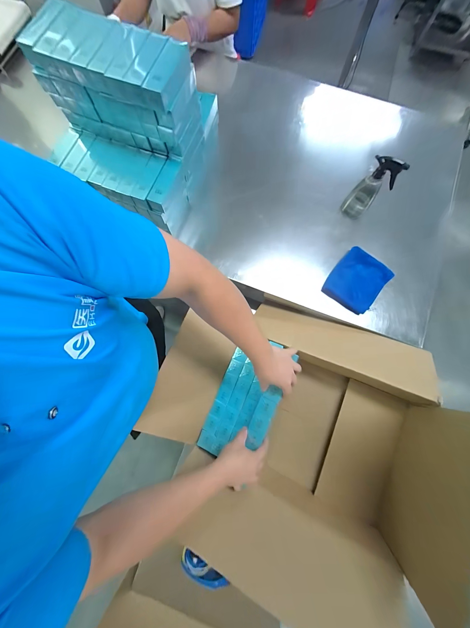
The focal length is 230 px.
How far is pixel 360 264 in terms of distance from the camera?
2.339ft

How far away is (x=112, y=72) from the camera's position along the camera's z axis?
469 millimetres

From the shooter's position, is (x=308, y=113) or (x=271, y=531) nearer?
(x=271, y=531)

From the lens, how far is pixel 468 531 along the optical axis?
0.43 m

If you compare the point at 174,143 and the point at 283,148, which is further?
the point at 283,148

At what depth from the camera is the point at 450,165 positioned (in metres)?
1.05

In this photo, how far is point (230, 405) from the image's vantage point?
2.127 feet

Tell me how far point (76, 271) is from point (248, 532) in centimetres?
63.1

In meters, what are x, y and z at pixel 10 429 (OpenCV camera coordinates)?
(-0.171, 0.088, 0.173)

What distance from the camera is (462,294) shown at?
5.221 ft

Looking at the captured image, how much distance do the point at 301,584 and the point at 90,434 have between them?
48.6 centimetres

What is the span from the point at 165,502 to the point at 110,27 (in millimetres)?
987

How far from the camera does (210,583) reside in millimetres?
640

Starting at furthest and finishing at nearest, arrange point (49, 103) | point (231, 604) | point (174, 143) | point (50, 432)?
point (49, 103) → point (231, 604) → point (174, 143) → point (50, 432)

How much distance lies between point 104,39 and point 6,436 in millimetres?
751

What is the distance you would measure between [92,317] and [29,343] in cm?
5.9

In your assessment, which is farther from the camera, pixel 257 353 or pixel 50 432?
pixel 257 353

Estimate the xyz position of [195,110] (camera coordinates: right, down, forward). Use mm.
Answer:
(-106, -551, 616)

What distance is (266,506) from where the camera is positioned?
565 millimetres

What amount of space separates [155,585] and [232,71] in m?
2.08

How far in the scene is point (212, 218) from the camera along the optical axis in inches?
33.10

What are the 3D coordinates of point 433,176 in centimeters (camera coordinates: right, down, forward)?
(84.5, -58.3, 96.4)

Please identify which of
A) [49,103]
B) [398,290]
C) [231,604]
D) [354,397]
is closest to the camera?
[354,397]
